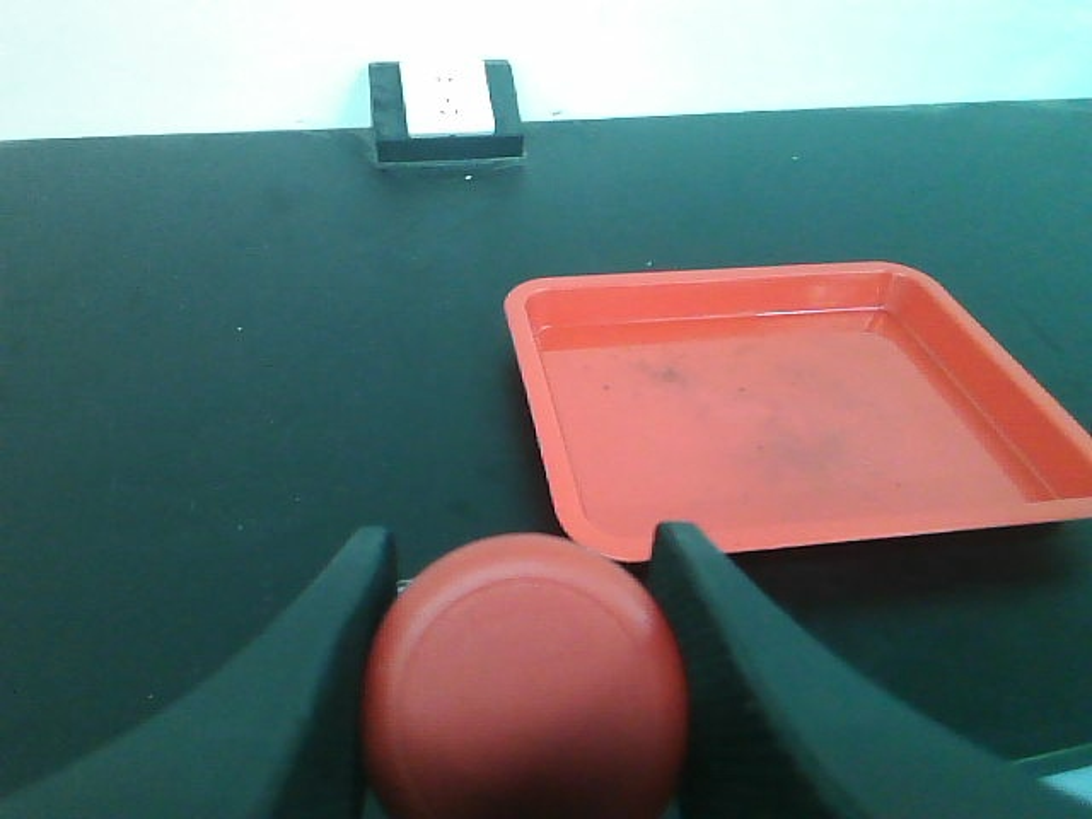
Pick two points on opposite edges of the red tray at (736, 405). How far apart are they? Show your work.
Actual size ≈ 32.8 cm
Endpoints: (535, 424), (1033, 379)
Size in pixels = √((1033 − 535)² + (424 − 379)²) = 500 px
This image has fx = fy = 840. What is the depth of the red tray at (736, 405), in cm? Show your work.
Depth = focal length × actual size / size in pixels = 840 × 32.8 / 500 = 55.1 cm
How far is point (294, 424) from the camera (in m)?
0.53
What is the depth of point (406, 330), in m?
0.62
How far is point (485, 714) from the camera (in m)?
0.07
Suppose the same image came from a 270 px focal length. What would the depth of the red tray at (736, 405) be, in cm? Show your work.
Depth = focal length × actual size / size in pixels = 270 × 32.8 / 500 = 17.7 cm
